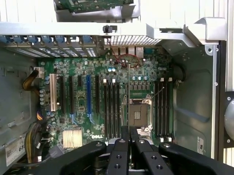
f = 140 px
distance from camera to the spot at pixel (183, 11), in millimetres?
372
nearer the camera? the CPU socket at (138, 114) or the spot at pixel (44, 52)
spot at pixel (44, 52)
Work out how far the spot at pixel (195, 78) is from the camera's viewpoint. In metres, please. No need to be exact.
0.27
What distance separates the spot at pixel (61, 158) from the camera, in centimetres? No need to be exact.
8
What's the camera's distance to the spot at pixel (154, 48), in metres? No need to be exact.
0.34
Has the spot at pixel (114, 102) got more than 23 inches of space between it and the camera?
No.
